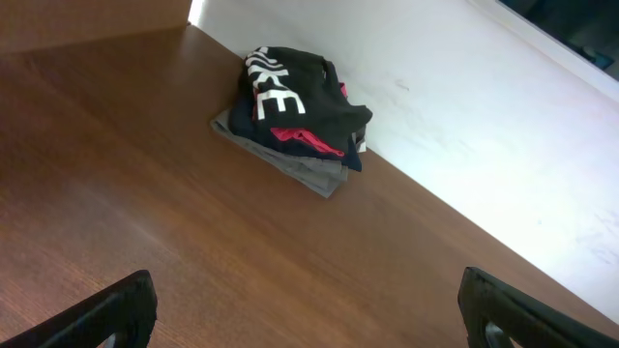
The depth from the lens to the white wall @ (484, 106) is 65.8 cm.
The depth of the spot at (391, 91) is 71.3 cm.
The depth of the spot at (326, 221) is 54.2 cm.
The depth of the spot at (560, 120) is 61.9 cm.
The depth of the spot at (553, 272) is 78.3 cm.
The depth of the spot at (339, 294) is 45.2 cm.
